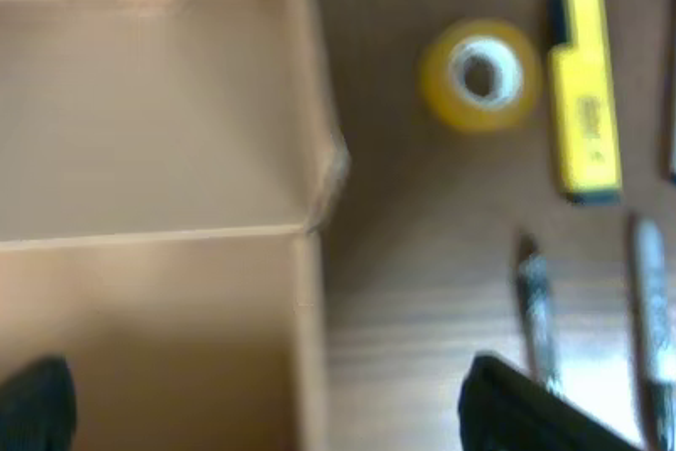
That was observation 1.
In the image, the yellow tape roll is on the right.
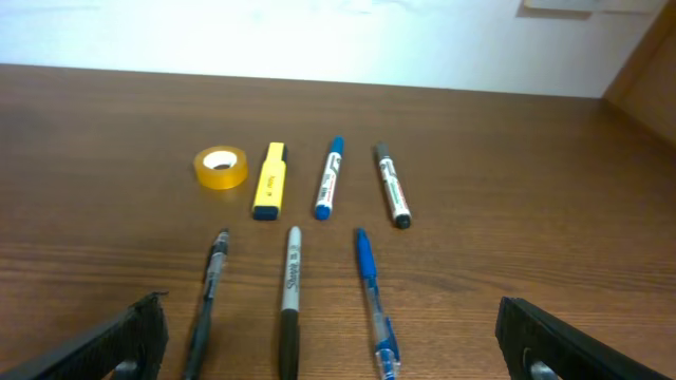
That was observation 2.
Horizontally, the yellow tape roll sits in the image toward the left.
